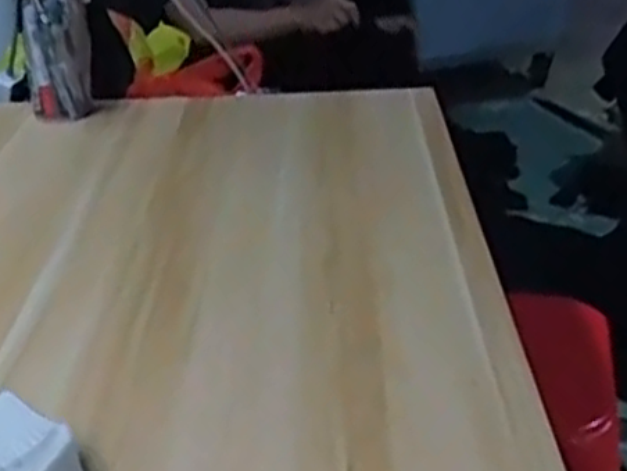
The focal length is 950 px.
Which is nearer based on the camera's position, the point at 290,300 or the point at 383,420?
the point at 383,420

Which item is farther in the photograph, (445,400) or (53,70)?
(53,70)

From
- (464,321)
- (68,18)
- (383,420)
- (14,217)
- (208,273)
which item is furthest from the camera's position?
(68,18)

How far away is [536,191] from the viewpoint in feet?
8.844

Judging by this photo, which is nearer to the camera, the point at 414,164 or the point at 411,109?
the point at 414,164

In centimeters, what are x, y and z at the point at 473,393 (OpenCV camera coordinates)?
(11.3, 11.2, 67.2)

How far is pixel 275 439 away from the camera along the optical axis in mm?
629

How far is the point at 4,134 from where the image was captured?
121.0 centimetres

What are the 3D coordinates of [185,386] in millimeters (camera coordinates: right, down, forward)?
(-92, 109, 677)

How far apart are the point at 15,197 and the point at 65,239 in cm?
15.4

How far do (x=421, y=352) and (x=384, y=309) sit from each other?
73mm

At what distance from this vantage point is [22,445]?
0.622 metres

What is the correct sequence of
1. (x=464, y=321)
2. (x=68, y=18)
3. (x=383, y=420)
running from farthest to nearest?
1. (x=68, y=18)
2. (x=464, y=321)
3. (x=383, y=420)

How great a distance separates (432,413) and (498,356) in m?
0.082

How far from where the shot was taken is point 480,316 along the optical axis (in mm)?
761

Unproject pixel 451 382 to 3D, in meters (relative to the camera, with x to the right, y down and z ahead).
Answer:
(0.100, 0.107, 0.690)

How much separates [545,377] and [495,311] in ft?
1.336

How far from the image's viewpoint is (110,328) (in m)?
0.774

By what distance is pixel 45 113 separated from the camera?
48.92 inches

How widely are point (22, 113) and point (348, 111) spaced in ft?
1.423

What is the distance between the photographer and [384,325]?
0.769 m

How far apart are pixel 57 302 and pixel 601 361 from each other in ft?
2.125

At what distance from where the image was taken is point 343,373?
2.375ft
